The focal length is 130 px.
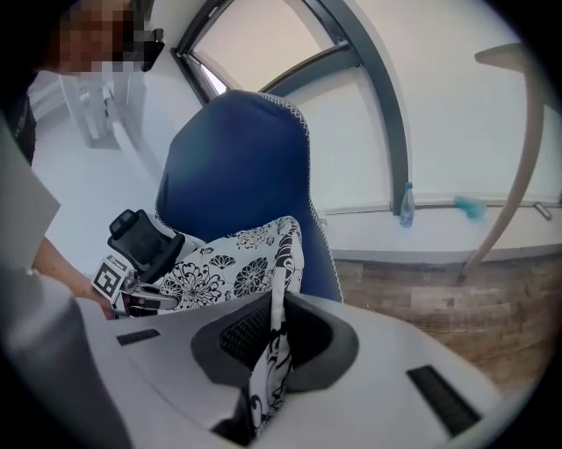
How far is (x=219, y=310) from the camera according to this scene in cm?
7.4

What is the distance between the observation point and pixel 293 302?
3.50 inches

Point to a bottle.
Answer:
[405,203]
